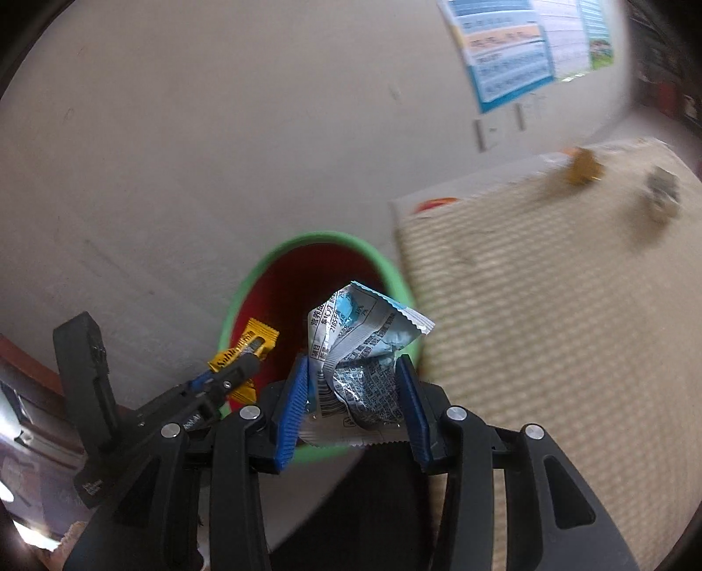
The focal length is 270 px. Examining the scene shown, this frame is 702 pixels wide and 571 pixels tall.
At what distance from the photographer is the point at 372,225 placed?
0.55 m

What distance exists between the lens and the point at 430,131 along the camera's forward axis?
1.477 feet

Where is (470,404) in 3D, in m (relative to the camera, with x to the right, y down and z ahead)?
(0.087, 0.080, 0.174)

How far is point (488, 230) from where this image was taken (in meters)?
0.24

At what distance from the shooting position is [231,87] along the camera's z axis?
273 millimetres

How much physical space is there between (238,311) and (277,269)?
0.07 metres

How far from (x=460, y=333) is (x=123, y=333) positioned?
25.50 inches

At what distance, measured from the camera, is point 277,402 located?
85mm

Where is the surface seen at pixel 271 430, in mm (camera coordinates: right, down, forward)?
(-24, 41, 72)

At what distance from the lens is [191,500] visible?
5.1 cm

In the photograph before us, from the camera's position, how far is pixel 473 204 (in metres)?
0.27

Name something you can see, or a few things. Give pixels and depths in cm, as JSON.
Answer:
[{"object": "table", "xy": [548, 329], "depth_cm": 17.0}]

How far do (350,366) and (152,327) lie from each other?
56.5 centimetres

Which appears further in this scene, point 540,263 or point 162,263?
point 162,263

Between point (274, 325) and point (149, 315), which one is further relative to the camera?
point (149, 315)

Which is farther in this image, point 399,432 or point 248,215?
point 248,215

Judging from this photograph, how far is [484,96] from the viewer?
1.392ft

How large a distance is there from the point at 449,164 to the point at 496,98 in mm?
225
